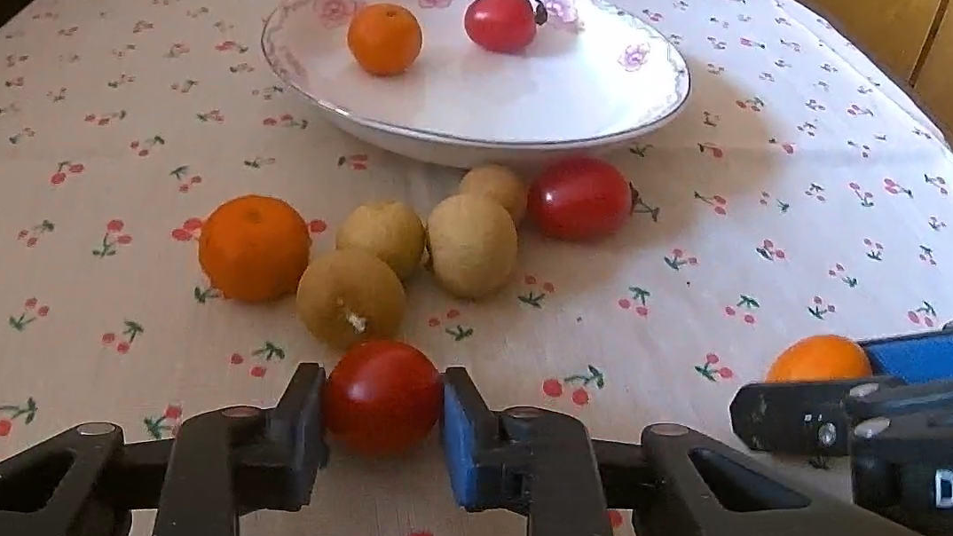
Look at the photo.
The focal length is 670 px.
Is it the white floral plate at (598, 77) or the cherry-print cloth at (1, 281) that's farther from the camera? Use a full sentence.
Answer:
Of the white floral plate at (598, 77) and the cherry-print cloth at (1, 281), the more distant from the viewpoint is the white floral plate.
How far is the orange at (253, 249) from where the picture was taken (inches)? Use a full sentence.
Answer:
Measured from the camera, the orange at (253, 249) is 7.4 in away.
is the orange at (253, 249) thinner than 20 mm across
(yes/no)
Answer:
no
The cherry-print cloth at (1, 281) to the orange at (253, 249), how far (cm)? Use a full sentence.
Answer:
Measured in 3D, the distance from the cherry-print cloth at (1, 281) to the orange at (253, 249) is 9.0 cm.
